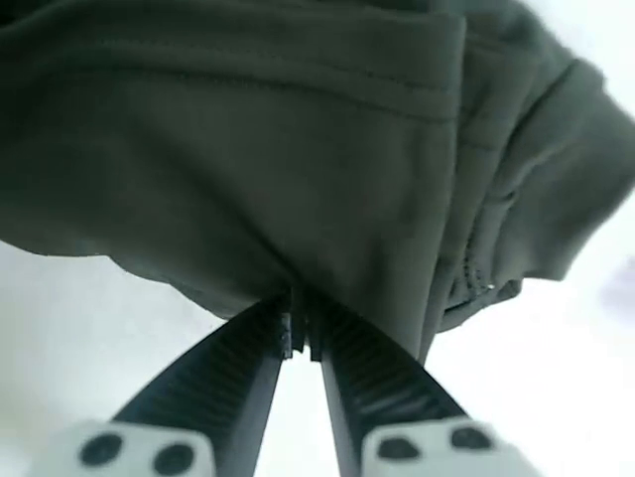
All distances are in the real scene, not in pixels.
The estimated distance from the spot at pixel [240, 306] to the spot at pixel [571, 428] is 13.1 centimeters.
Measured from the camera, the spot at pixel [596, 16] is 10.8 centimeters away.
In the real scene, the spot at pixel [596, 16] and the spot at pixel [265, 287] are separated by 11.5 centimeters, point to point.
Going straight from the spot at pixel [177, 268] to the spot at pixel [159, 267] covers 0.6 centimeters.
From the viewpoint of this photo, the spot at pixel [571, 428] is 16.8 centimeters away.
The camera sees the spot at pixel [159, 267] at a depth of 14.2 centimeters.
